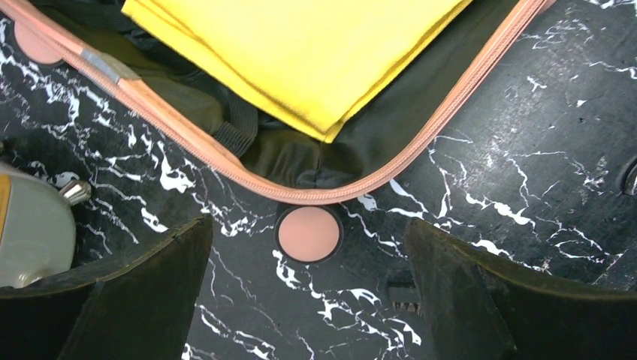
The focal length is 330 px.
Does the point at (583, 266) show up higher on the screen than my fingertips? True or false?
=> False.
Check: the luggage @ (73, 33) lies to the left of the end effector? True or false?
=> True
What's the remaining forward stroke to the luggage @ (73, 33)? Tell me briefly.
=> Depth-wise, along the approach, the luggage @ (73, 33) lies in front of the fingers by 14.0 centimetres.
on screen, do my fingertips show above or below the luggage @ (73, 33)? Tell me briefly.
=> In the picture, the fingertips are below the luggage @ (73, 33).
